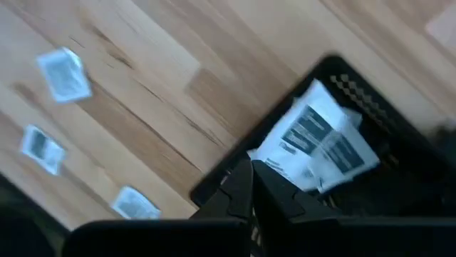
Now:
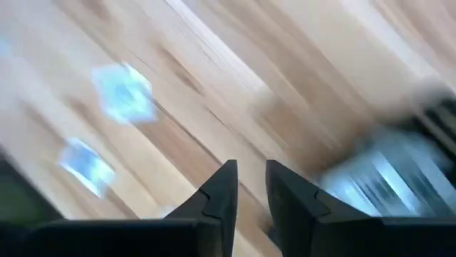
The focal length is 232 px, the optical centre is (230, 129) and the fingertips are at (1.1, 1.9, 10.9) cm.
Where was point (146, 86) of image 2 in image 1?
[83, 65]
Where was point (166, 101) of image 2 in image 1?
[103, 79]
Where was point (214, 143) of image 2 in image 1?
[152, 117]
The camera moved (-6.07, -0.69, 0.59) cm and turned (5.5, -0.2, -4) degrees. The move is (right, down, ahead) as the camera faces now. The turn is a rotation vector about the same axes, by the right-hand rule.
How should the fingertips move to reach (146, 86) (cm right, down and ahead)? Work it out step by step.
Match in image 1: (83, 65)
Lens distortion: small
With the camera's turn undone = (83, 65) rotated by (-5.5, 0.2, 4) degrees = (91, 79)
Parallax in x = 91 - 146 = -55 px
Pixels from centre = 91 - 230 = -139 px
Depth = (focal length * move right - pixels from centre * move ahead) / parallax = (232 * (-6.07) - (-139) * 0.59) / (-55) = (-1408.24 - (-82.01)) / (-55) = -1326.23 / (-55) = 24.1 cm
Right of the camera = (x - centre x) * depth / focal length = (146 - 230) * 24.1 / 232 = -8.7 cm
Down from the camera = (y - centre y) * depth / focal length = (86 - 129) * 24.1 / 232 = -4.5 cm
Offset = (right, down, depth) - fingertips = (-8.7, -4.5, 24.1) - (1.1, 1.9, 10.9) = (-9.8, -6.4, 13.2) cm
Would closing now pinch that exact spot? no
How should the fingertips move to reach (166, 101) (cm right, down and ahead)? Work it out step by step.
Match in image 1: (103, 79)
Lens distortion: small
With the camera's turn undone = (103, 79) rotated by (-5.5, 0.2, 4) degrees = (109, 93)
Parallax in x = 109 - 166 = -57 px
Pixels from centre = 109 - 230 = -121 px
Depth = (focal length * move right - pixels from centre * move ahead) / parallax = (232 * (-6.07) - (-121) * 0.59) / (-57) = (-1408.24 - (-71.39)) / (-57) = -1336.85 / (-57) = 23.5 cm
Right of the camera = (x - centre x) * depth / focal length = (166 - 230) * 23.5 / 232 = -6.5 cm
Down from the camera = (y - centre y) * depth / focal length = (101 - 129) * 23.5 / 232 = -2.8 cm
Offset = (right, down, depth) - fingertips = (-6.5, -2.8, 23.5) - (1.1, 1.9, 10.9) = (-7.6, -4.7, 12.6) cm
Would closing now pinch that exact spot? no
